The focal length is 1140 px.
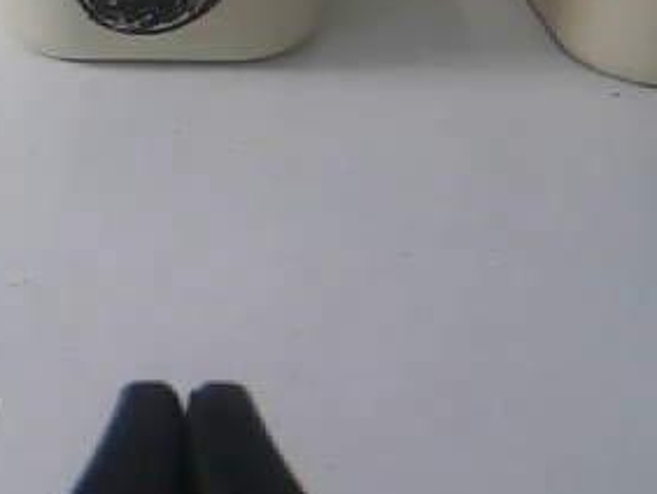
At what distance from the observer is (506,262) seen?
16.76 inches

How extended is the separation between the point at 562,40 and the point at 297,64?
0.124m

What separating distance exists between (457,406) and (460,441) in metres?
0.014

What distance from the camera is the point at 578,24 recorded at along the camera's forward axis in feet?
1.746

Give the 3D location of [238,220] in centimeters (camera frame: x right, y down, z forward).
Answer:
(-3.3, -1.0, 42.5)

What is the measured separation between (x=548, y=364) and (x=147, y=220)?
0.481ft

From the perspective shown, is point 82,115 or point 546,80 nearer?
point 82,115

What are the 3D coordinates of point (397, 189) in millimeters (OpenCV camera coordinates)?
(26, -22, 454)

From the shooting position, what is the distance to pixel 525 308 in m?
0.407

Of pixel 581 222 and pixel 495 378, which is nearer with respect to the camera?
pixel 495 378

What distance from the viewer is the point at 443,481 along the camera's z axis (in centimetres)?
34.0

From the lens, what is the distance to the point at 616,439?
0.363 meters

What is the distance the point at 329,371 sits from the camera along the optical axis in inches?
14.50

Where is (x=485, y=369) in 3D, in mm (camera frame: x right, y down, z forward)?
(49, 38, 380)

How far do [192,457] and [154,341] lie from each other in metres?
0.273

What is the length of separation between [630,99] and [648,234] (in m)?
0.100

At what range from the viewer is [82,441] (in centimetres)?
33.1

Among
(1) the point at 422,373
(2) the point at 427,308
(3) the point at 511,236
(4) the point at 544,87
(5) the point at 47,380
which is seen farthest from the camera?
(4) the point at 544,87

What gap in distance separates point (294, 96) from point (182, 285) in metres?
0.139

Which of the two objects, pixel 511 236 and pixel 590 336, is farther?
pixel 511 236

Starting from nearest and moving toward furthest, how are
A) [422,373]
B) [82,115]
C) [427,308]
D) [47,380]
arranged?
[47,380], [422,373], [427,308], [82,115]

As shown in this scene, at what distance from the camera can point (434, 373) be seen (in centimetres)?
37.4

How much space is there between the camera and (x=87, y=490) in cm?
9.3
